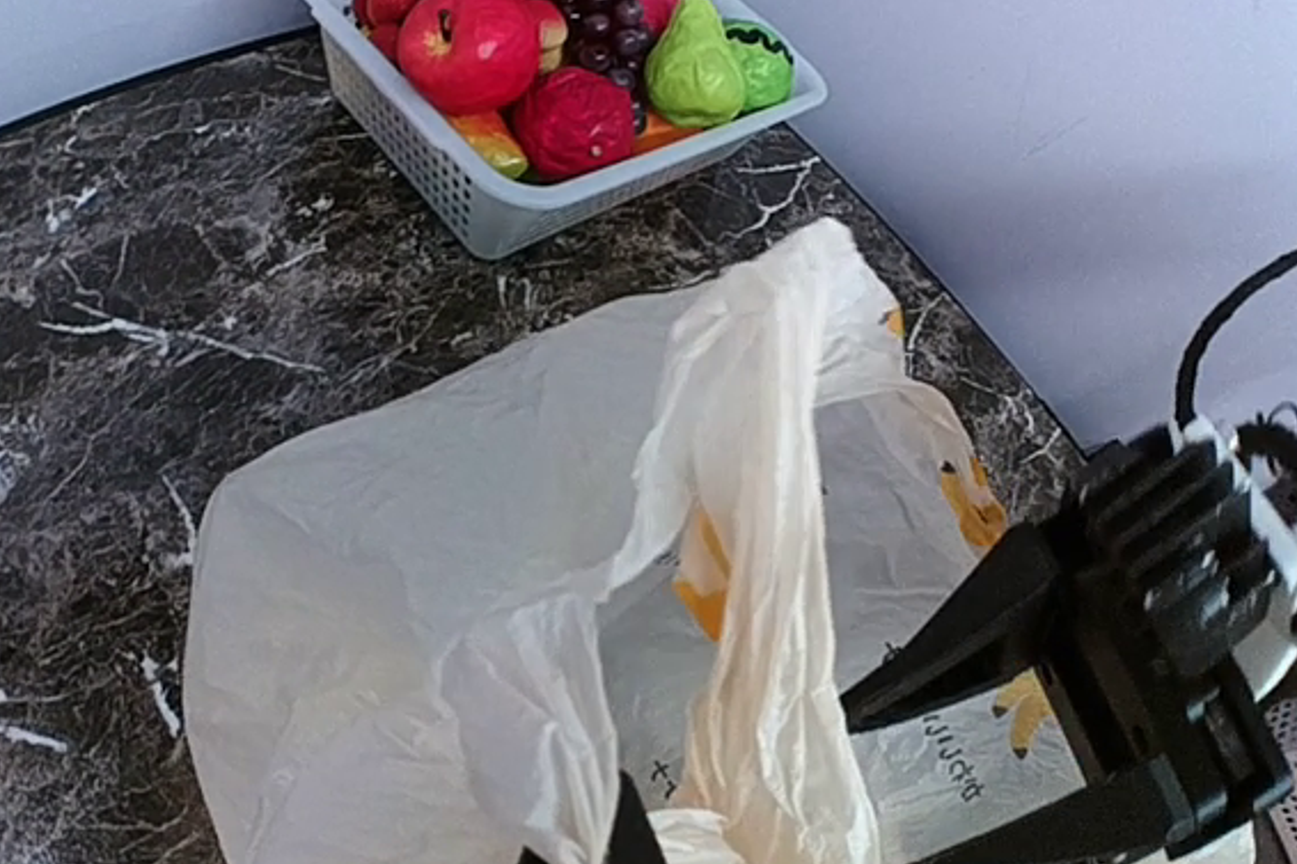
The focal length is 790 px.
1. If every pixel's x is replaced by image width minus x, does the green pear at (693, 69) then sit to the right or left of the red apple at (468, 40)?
left
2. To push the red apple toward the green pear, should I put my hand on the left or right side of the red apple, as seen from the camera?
left
